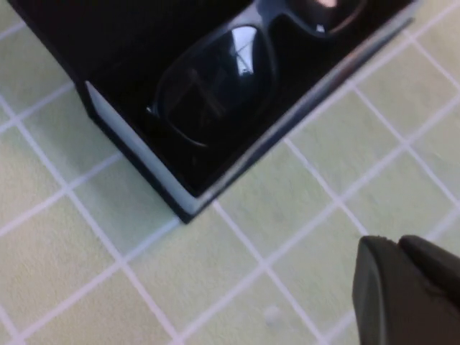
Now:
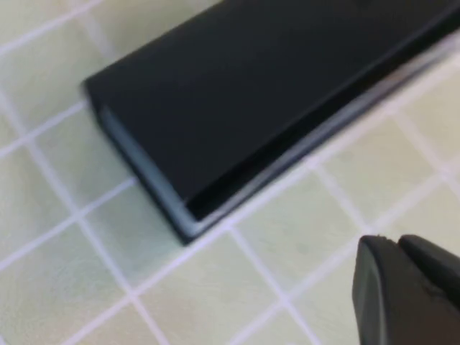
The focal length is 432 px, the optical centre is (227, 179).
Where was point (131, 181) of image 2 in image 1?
[116, 156]
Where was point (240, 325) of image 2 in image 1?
[221, 286]
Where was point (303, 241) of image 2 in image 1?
[279, 209]
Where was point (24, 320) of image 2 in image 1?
[19, 286]
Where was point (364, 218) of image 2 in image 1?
[334, 188]
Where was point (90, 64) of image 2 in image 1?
hidden
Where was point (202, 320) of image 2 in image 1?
[186, 283]
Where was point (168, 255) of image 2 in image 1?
[154, 224]
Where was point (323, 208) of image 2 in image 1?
[298, 179]
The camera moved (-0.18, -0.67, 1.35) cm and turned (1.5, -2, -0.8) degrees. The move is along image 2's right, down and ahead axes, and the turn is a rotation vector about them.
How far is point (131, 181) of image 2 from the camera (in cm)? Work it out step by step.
In image 1: (116, 156)
Lens distortion: small
Corrected for the turn = (116, 156) rotated by (-1.5, 2, 0.8) degrees = (132, 166)
Disparity in y = 166 - 181 = -15 px
Pixels from centre = 166 - 179 = -13 px
Depth = (focal length × move down - pixels from centre × move ahead) / disparity = (432 × (-0.67) - (-13) × 1.35) / (-15) = (-289.44 - (-17.55)) / (-15) = -271.89 / (-15) = 18.1 cm
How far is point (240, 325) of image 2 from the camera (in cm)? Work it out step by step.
In image 1: (221, 286)
Lens distortion: small
Corrected for the turn = (221, 286) rotated by (-1.5, 2, 0.8) degrees = (235, 298)
Disparity in y = 298 - 325 = -27 px
Pixels from centre = 298 - 179 = 119 px
Depth = (focal length × move down - pixels from centre × move ahead) / disparity = (432 × (-0.67) - 119 × 1.35) / (-27) = (-289.44 - 160.65) / (-27) = -450.09 / (-27) = 16.7 cm
